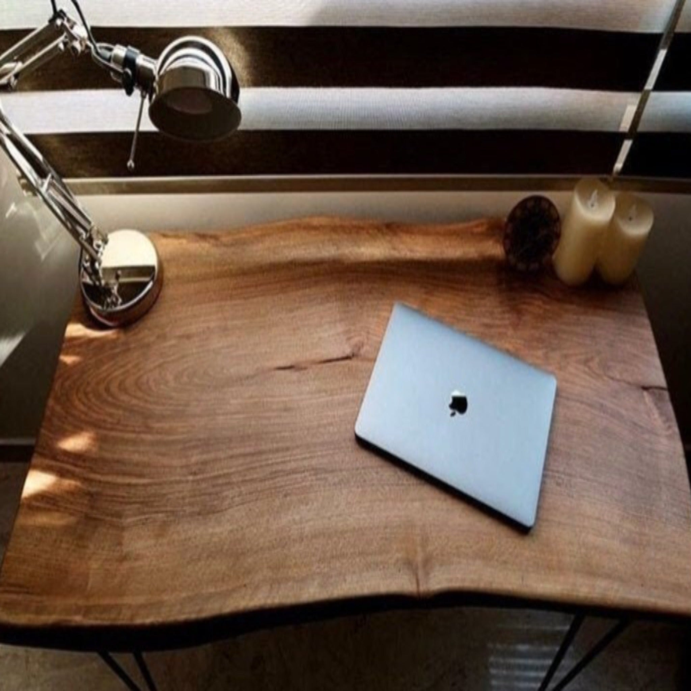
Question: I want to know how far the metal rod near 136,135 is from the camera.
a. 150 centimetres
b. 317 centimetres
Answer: a

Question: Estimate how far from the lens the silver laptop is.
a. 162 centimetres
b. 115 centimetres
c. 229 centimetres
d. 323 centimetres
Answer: a

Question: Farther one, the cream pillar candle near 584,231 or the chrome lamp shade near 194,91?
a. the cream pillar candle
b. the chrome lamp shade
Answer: a

